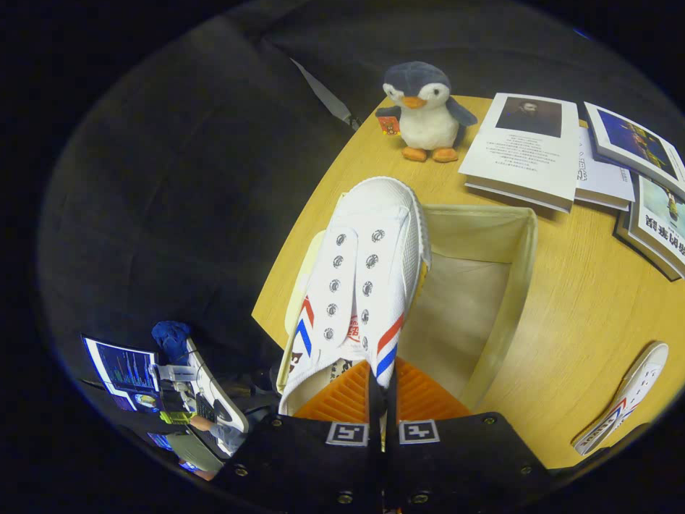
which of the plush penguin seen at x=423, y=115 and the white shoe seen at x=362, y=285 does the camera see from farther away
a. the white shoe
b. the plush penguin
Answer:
b.
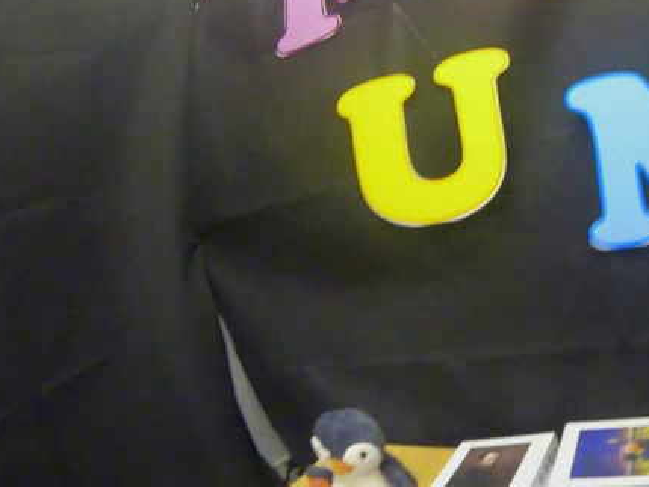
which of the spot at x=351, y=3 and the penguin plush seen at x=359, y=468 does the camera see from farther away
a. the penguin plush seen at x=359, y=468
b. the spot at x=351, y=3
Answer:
b.
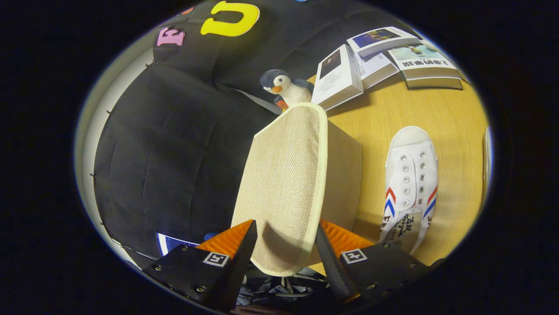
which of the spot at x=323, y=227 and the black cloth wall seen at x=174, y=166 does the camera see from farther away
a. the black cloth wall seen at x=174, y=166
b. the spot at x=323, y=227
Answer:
a.
